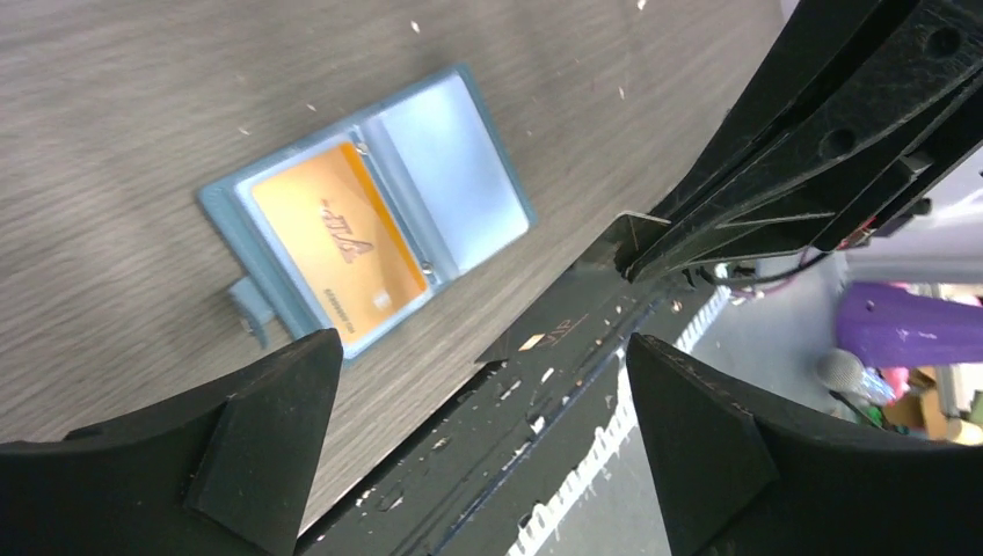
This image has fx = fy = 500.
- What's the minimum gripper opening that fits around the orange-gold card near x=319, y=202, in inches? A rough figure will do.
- Close to 2 in.
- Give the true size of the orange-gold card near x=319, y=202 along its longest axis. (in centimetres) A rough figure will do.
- Approximately 9 cm.
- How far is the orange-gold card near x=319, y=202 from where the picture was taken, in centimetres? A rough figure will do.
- Somewhere near 23 cm.
